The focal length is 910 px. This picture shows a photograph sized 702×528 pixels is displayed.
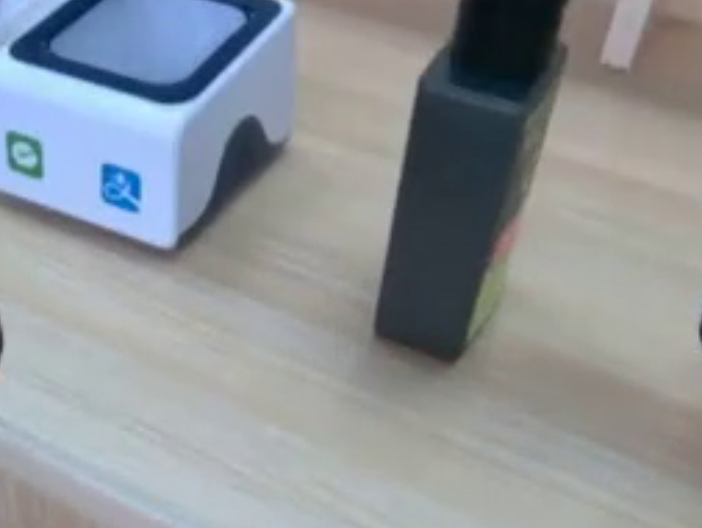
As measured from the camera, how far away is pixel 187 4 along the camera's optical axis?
15.72 inches

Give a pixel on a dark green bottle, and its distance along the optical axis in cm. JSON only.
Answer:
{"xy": [475, 154], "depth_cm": 28.2}

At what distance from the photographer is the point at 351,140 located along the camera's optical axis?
454mm

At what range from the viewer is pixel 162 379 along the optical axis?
312mm

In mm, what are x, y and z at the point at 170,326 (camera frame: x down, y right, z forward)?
(24, -68, 333)

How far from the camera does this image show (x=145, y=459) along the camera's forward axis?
285 mm

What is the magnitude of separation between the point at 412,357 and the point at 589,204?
141 millimetres

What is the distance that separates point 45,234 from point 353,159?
15.0 centimetres

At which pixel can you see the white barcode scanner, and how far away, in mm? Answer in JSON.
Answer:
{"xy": [140, 101], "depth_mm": 341}

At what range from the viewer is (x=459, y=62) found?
0.936 feet

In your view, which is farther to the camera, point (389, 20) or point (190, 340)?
point (389, 20)

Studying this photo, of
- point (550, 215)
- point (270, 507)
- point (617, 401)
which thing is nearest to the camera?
point (270, 507)

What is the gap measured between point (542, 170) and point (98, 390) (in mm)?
245

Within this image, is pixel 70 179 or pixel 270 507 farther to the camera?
pixel 70 179

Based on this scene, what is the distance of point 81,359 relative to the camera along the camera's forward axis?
0.315m

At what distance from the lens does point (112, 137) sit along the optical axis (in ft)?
1.127

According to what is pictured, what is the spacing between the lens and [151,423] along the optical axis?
0.971 feet

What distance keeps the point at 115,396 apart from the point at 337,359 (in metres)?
0.080

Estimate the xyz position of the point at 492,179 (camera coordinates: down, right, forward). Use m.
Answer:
(-0.025, 0.042, 0.284)
